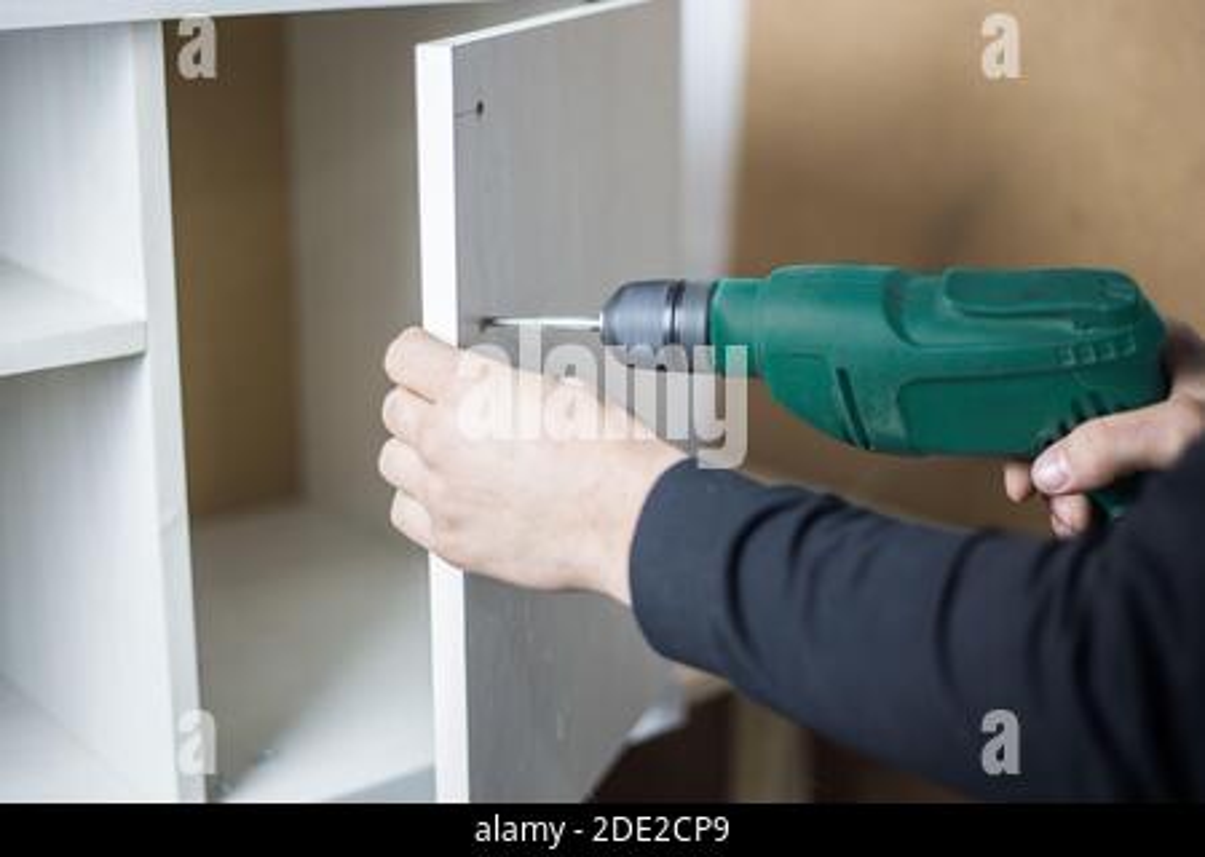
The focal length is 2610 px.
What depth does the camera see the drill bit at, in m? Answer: 1.28
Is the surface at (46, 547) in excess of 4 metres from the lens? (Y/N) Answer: N.
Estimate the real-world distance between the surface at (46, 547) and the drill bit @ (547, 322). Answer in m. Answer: 0.39
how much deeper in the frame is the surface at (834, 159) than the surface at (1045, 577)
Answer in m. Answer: 0.87
